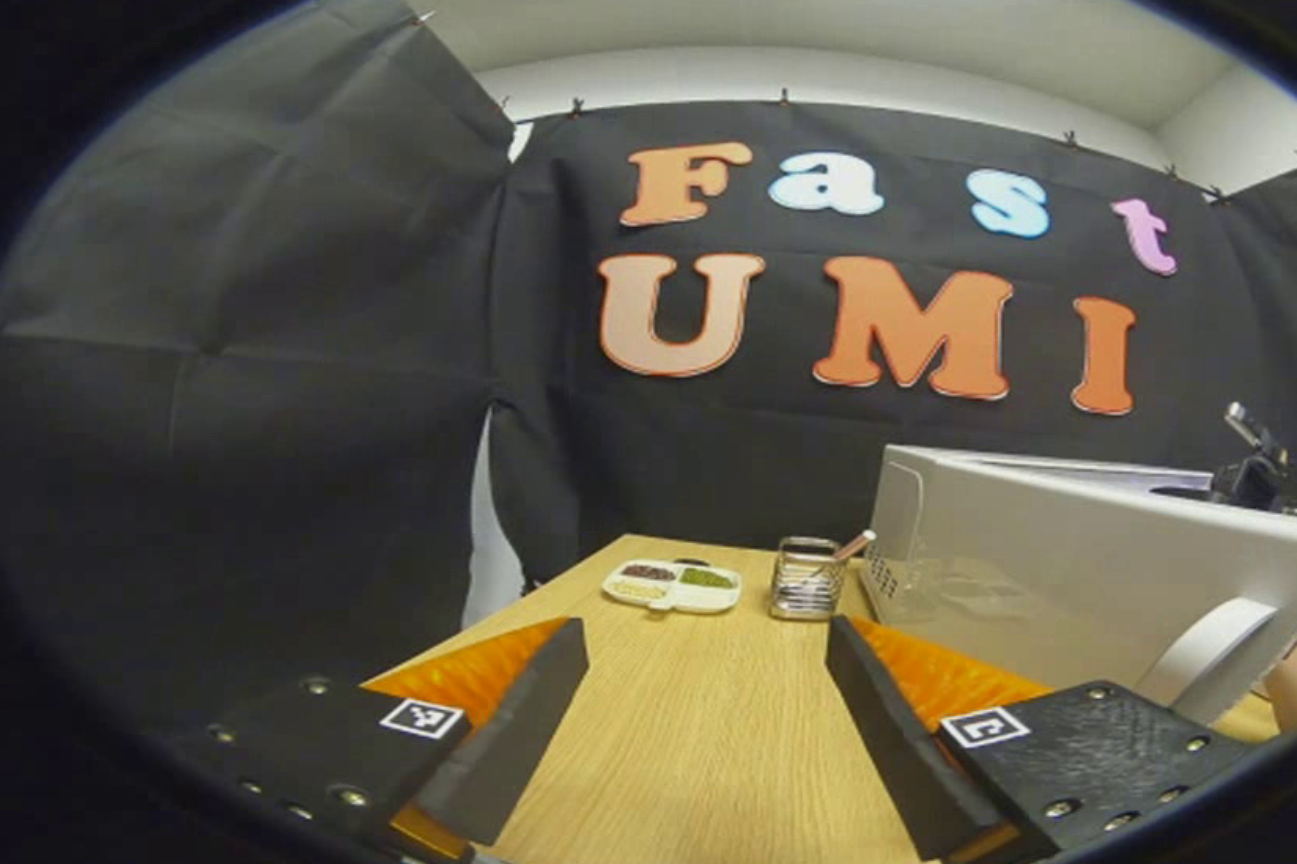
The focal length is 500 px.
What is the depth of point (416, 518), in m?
0.87
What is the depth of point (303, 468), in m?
0.60
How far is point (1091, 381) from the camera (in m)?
0.80
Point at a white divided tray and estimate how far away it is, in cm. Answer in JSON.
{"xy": [663, 595], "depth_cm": 57.1}
